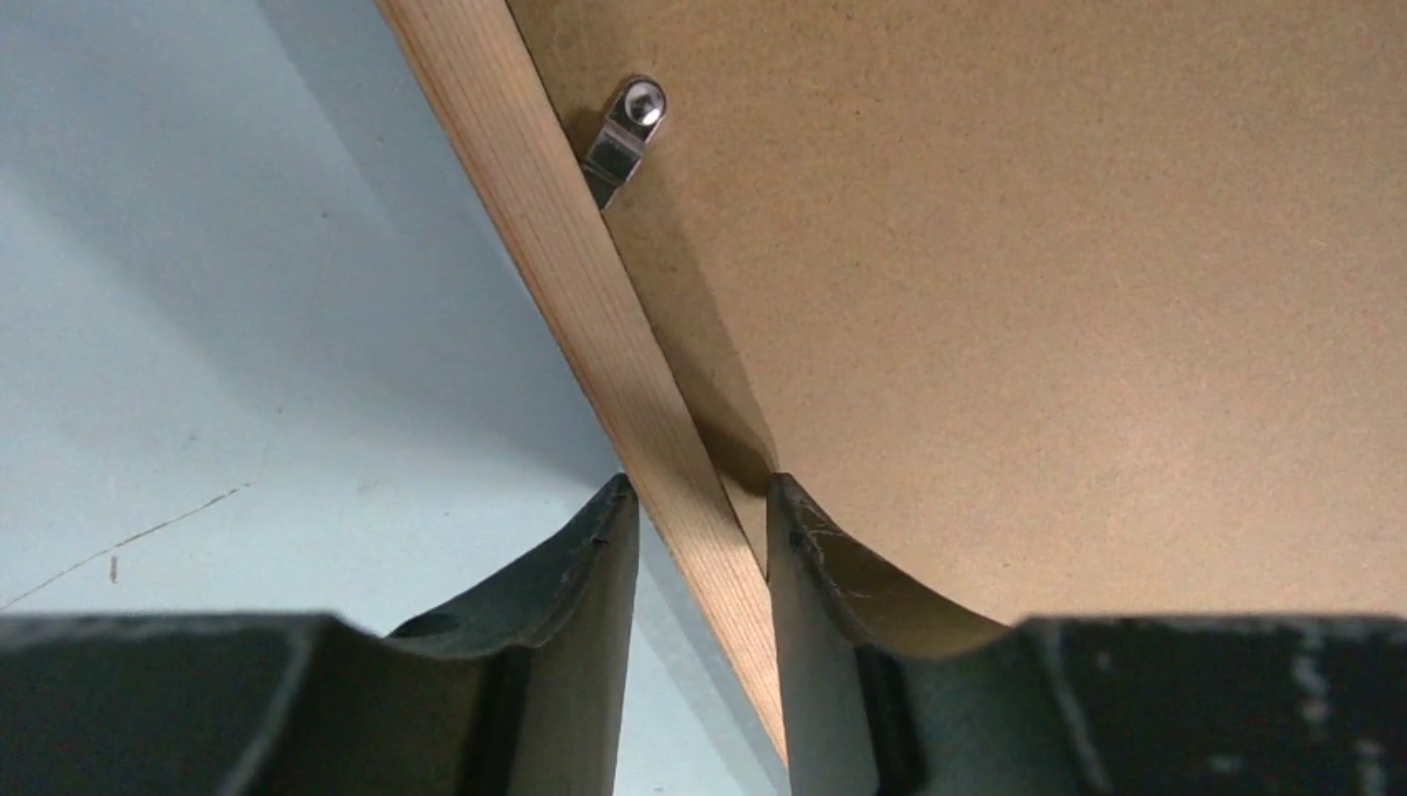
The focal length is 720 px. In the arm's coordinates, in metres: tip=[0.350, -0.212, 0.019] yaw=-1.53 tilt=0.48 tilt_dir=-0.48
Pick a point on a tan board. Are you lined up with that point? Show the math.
Tan board: pixel (1009, 228)
Where the gripper would land: (700, 490)
Offset right in the picture ≈ 0.060 m
Offset up in the picture ≈ 0.052 m
Picture right, in the arm's axes = (cos(yaw), sin(yaw)) = (cos(-1.53), sin(-1.53)) = (0.041, -0.999)
Picture up, in the arm's axes = (-sin(yaw), cos(yaw)) = (0.999, 0.041)
Move = offset right · picture right + offset up · picture up = 0.060 · (0.041, -0.999) + 0.052 · (0.999, 0.041) = (0.054, -0.058) m
New position = tip + move = (0.350, -0.212) + (0.054, -0.058) = (0.404, -0.270) m
Length of the move = √(0.054² + (-0.058)²) = 0.079 m
Lined up (within 0.02 m)? 0.079 ≥ 0.02, so no
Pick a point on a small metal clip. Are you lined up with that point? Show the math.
Small metal clip: pixel (637, 106)
Where the gripper would land: (700, 490)
Offset right in the picture ≈ -0.010 m
Offset up in the picture ≈ 0.074 m
Picture right, in the arm's axes = (cos(yaw), sin(yaw)) = (cos(-1.53), sin(-1.53)) = (0.041, -0.999)
Picture up, in the arm's axes = (-sin(yaw), cos(yaw)) = (0.999, 0.041)
Move = offset right · picture right + offset up · picture up = -0.010 · (0.041, -0.999) + 0.074 · (0.999, 0.041) = (0.074, 0.013) m
New position = tip + move = (0.350, -0.212) + (0.074, 0.013) = (0.424, -0.199) m
Length of the move = √(0.074² + 0.013²) = 0.075 m
Lined up (within 0.02 m)? 0.075 ≥ 0.02, so no
